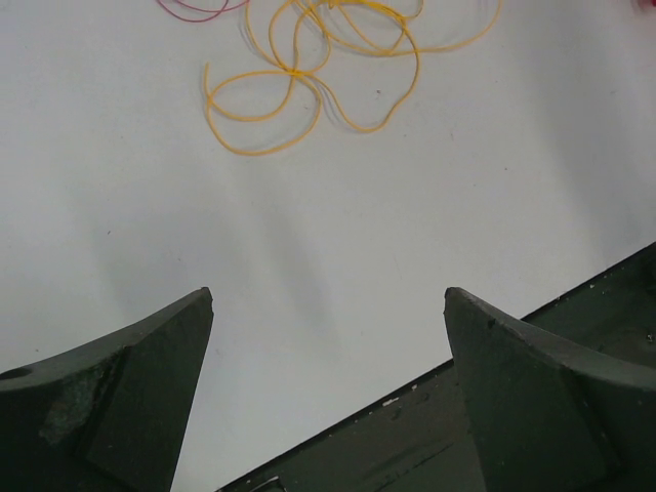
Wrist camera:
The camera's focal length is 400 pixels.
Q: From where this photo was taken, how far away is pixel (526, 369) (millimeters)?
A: 88 mm
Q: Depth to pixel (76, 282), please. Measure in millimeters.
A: 296 mm
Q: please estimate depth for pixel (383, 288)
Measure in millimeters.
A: 351 mm
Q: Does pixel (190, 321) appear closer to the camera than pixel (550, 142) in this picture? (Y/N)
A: Y
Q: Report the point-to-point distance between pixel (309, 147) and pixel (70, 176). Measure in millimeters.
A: 188 mm
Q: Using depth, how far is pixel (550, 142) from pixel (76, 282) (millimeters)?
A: 447 mm
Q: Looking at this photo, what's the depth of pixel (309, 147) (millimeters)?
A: 346 mm
